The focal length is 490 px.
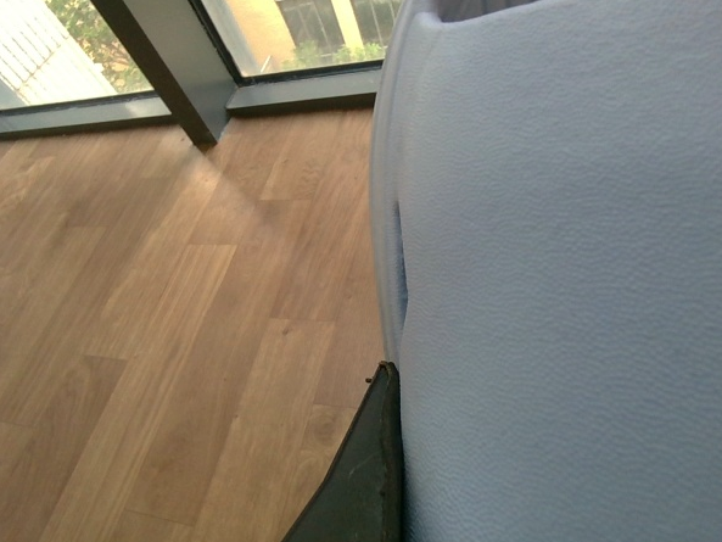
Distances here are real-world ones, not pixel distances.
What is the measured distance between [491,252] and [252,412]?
2.328ft

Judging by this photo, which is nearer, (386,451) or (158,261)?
(386,451)

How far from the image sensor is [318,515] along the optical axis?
60mm

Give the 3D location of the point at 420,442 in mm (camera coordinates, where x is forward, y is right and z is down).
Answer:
(74, 9, 26)

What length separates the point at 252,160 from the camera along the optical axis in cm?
107.7

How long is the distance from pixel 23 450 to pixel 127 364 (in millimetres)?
221

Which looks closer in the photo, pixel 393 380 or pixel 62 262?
pixel 393 380

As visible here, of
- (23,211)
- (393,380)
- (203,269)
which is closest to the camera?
(393,380)

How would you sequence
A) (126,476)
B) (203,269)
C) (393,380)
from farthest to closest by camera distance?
(203,269), (126,476), (393,380)

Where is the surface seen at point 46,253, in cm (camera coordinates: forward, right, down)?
(111.0, -72.2, -3.9)

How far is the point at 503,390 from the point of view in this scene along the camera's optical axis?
0.065m

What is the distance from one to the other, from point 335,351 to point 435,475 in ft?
2.181

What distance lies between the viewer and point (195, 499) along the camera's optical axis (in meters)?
0.673

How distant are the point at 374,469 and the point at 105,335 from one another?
3.204ft

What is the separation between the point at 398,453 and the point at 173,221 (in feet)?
3.472

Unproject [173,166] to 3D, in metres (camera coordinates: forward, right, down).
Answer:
(1.161, -0.448, -0.250)

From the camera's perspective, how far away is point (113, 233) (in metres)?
1.078

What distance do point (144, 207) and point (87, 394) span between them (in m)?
0.438

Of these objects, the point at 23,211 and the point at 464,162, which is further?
the point at 23,211

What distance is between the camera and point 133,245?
1.034 metres

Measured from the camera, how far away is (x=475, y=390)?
0.223ft

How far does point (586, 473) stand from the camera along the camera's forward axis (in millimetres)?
60

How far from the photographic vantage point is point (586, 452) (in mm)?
61
